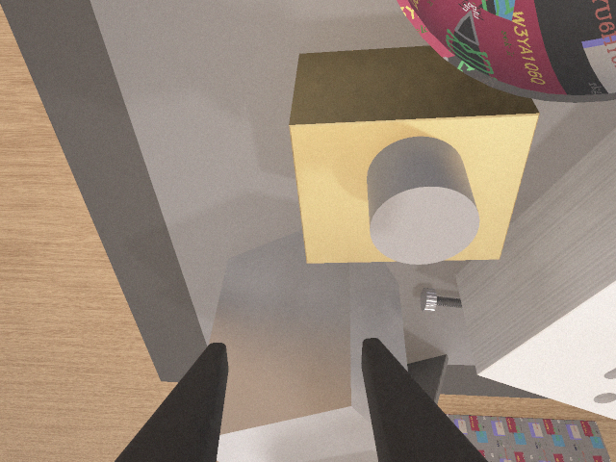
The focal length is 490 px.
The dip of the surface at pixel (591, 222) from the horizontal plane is 90°.
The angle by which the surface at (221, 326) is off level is 90°.
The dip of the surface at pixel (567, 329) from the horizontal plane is 0°.
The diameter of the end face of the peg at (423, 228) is 3.4 centimetres.
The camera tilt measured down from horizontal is 46°.
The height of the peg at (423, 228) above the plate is 2.6 centimetres.
